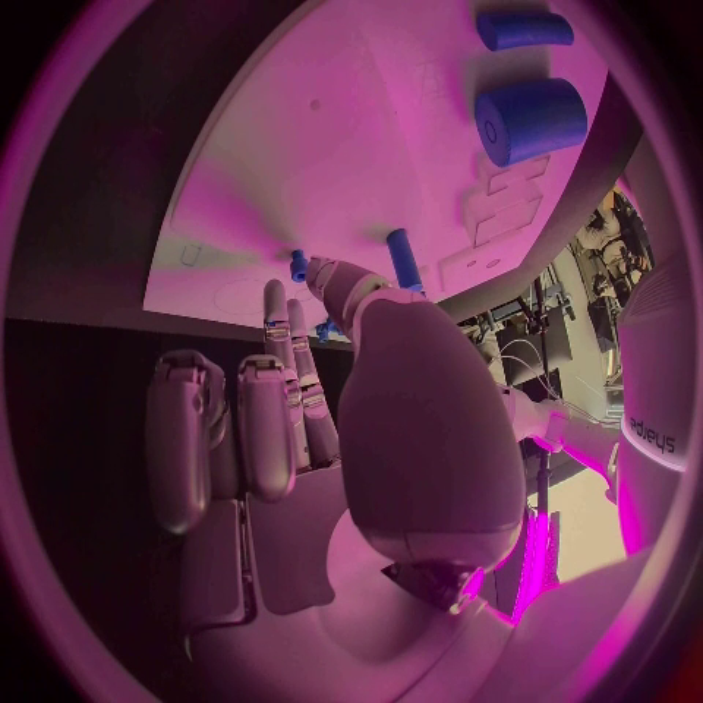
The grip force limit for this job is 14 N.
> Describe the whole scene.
A pale robotic hand reaches toward a light-coloured table under pink-purple lighting, seen through a round wide-angle view. Several blue pieces, some of them cylindrical, are on the table, which also has faint outlines marked on it. Behind it on the right are part of a robot and a cluttered area with cables and equipment.
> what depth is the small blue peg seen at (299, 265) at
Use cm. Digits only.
12.3
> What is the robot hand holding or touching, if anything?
Possibly a small blue piece at its fingertips
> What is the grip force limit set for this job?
14 N
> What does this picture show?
A robotic hand reaches over a table with blue parts on it, in a pink-lit workspace.
